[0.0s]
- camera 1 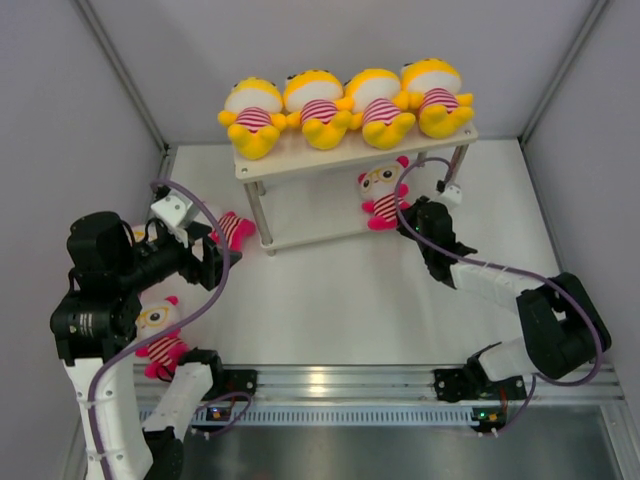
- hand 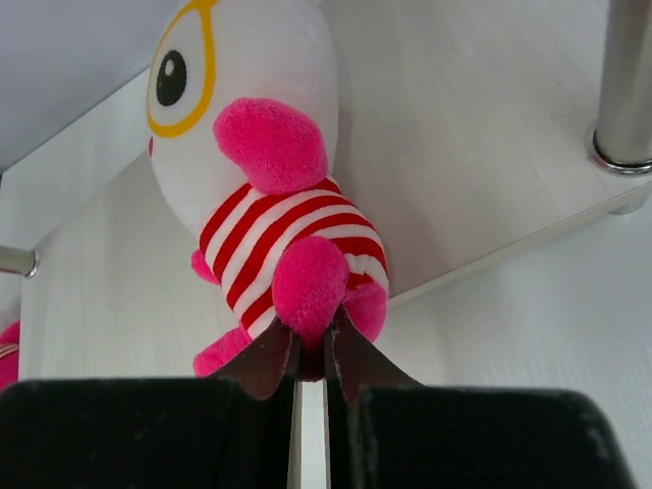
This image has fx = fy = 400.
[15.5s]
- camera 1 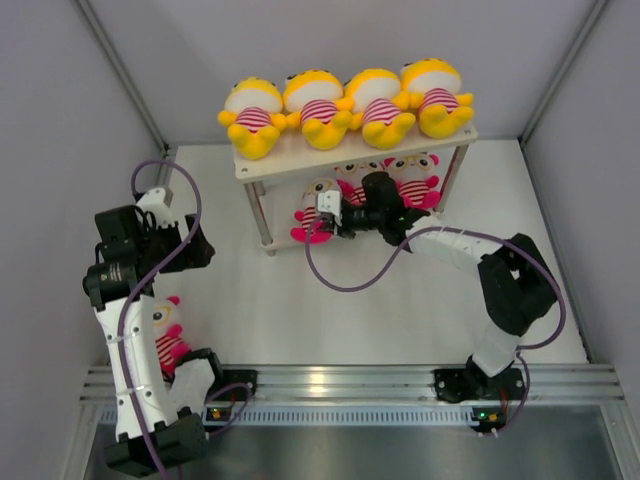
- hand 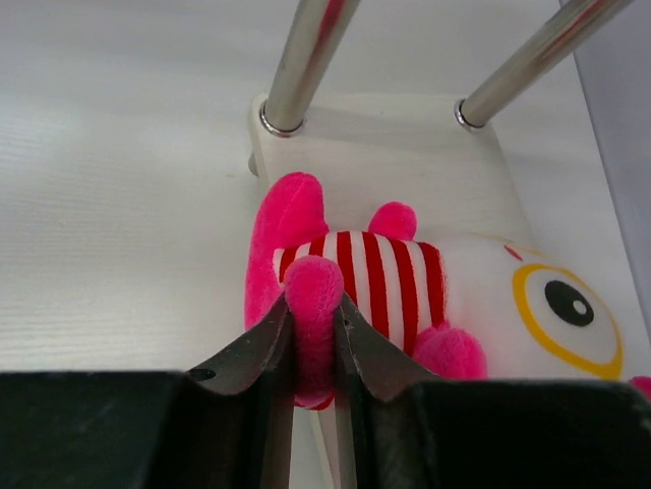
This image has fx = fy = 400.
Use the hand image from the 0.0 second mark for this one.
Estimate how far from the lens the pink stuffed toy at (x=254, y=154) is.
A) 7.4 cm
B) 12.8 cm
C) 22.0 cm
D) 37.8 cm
B)
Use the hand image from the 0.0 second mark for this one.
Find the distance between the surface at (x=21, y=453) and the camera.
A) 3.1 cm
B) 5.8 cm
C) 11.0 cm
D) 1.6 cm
A)
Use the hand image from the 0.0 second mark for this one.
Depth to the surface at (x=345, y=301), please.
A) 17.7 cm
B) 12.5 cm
B)
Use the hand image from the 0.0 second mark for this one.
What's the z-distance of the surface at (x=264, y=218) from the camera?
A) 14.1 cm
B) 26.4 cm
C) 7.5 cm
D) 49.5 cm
A)
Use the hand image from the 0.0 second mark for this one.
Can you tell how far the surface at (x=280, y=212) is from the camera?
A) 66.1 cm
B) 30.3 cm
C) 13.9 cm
C)
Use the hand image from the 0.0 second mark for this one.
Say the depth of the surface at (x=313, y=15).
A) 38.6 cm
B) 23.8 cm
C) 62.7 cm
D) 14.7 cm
D)
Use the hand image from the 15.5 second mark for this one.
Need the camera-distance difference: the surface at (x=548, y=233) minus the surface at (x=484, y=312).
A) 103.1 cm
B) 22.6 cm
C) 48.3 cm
B)
